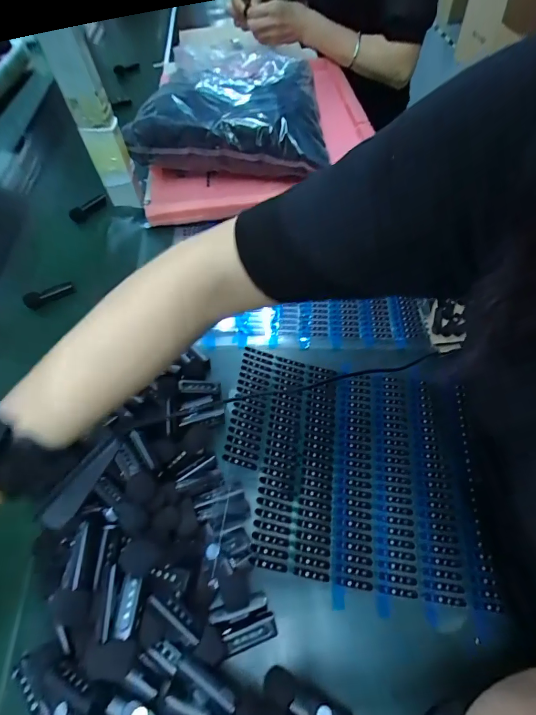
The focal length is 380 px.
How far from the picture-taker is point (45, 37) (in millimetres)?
444

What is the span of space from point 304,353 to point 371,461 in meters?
0.14

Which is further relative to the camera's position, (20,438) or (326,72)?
(326,72)

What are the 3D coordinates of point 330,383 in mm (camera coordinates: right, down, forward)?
(67, 28, 404)

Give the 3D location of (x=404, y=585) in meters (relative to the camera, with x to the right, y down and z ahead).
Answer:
(0.110, 0.183, 0.303)

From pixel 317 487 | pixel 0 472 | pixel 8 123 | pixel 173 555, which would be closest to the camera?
pixel 0 472

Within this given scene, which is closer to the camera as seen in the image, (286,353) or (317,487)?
(317,487)

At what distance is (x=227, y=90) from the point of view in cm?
52.2

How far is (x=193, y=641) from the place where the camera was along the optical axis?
0.25 metres

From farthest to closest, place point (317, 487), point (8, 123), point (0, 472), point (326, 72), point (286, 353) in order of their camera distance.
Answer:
point (8, 123)
point (326, 72)
point (286, 353)
point (317, 487)
point (0, 472)

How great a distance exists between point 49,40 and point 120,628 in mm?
601

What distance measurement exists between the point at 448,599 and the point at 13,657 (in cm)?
33.3

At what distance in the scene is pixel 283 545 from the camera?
0.30 m

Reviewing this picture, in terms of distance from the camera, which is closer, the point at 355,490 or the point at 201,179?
the point at 355,490

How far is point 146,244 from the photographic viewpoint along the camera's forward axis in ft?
1.95

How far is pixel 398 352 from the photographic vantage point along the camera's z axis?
0.43 m

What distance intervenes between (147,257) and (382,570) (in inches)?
21.31

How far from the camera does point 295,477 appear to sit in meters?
0.34

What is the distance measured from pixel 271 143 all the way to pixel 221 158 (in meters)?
0.08

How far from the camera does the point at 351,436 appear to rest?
0.37 meters

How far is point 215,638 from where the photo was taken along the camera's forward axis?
263 mm

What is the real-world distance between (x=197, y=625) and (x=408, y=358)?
1.045 feet

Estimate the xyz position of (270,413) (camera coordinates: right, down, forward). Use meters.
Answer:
(0.003, 0.054, 0.365)
